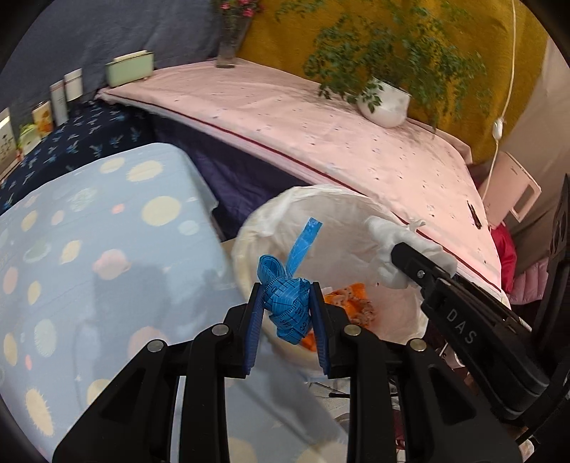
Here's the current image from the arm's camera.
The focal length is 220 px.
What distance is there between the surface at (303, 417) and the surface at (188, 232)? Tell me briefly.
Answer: The straight-line distance between the surface at (303, 417) and the surface at (188, 232) is 22.8 cm.
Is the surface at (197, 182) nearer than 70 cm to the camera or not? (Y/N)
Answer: Y.
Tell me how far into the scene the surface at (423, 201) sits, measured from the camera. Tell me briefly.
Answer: The distance from the camera to the surface at (423, 201) is 33.3 cm.
